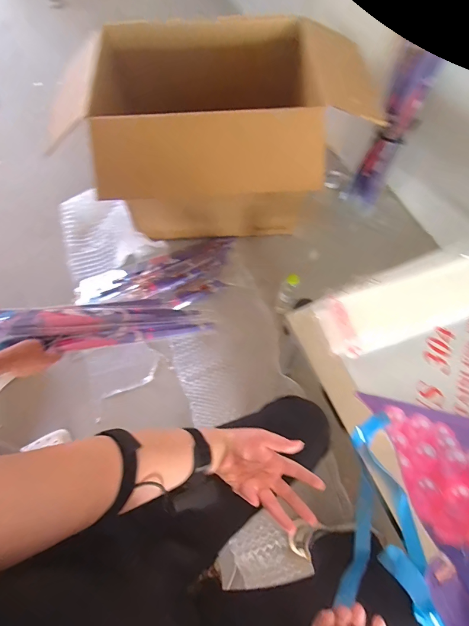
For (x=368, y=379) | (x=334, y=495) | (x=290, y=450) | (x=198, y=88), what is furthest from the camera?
(x=198, y=88)

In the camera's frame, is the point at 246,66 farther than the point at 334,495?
Yes

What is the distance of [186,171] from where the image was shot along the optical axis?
1038 mm

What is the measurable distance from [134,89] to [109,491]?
116.9 cm

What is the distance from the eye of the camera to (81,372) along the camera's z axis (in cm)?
108.2

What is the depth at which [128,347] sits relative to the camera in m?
1.117

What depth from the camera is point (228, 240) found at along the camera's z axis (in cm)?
125.3

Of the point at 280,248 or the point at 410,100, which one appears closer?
the point at 410,100

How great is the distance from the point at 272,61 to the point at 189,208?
551mm

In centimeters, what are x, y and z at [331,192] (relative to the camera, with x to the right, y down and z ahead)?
(38.0, -47.3, 131.0)

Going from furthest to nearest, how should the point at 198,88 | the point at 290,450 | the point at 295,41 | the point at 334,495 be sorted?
the point at 198,88 → the point at 295,41 → the point at 334,495 → the point at 290,450

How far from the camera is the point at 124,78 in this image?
1.026 metres

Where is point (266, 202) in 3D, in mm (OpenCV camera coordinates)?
(114, -388, 1173)

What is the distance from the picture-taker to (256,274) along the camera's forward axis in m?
1.225

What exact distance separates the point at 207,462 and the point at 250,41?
48.21 inches

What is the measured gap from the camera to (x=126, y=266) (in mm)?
1222

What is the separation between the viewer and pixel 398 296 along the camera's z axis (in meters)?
0.678

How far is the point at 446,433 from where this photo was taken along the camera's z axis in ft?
1.922

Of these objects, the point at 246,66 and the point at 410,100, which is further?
the point at 246,66

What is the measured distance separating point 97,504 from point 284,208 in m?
1.072

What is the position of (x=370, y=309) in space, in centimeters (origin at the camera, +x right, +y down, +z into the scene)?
(27.4, -0.7, 67.3)

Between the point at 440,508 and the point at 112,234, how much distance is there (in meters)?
1.257

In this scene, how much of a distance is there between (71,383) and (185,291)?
18.50 inches
